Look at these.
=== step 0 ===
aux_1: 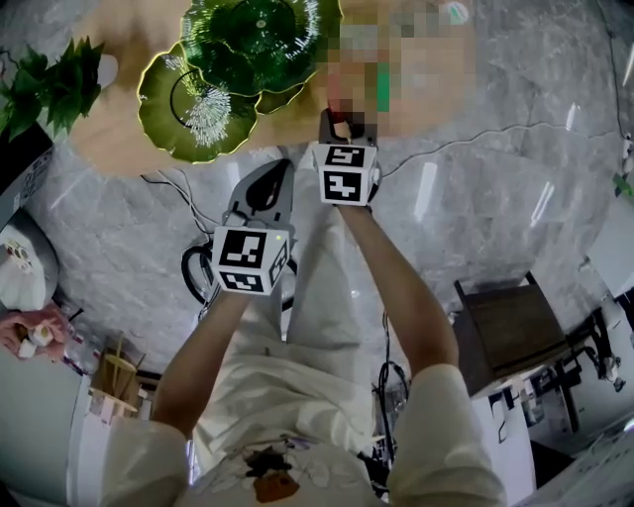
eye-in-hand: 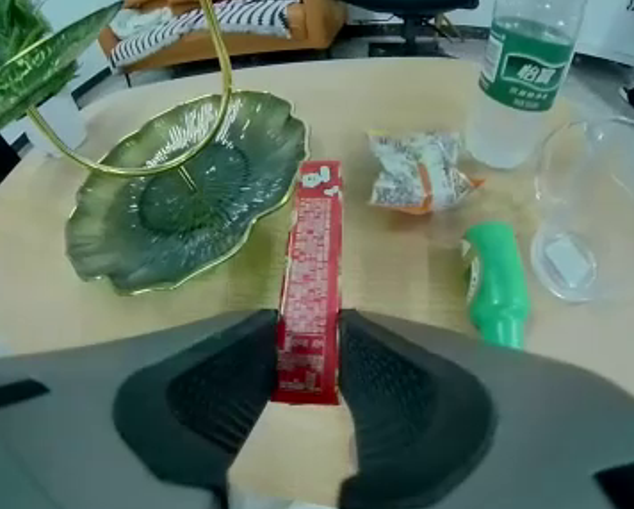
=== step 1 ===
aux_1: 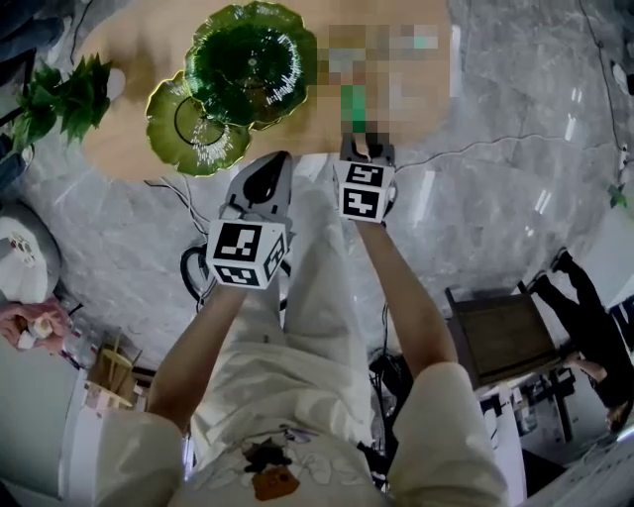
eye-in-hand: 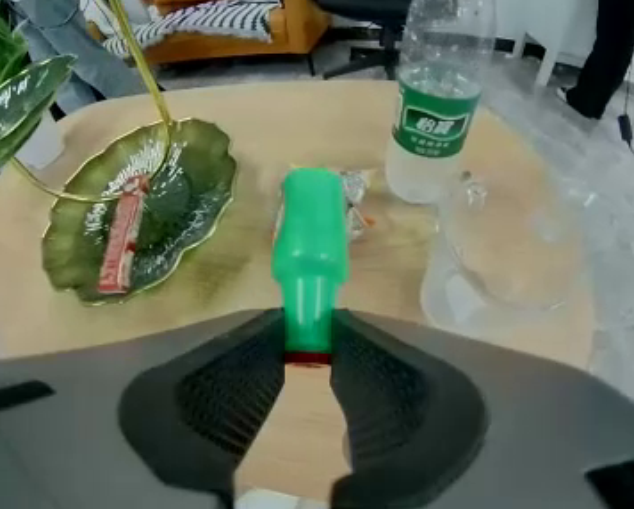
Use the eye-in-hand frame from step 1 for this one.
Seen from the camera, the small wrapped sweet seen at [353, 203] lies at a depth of 224 mm.
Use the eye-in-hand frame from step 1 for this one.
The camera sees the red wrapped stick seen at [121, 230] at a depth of 213 mm.
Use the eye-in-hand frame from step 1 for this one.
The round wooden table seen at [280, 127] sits 338 mm from the camera.
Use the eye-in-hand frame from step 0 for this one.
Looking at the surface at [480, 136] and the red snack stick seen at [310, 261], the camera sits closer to the red snack stick seen at [310, 261].
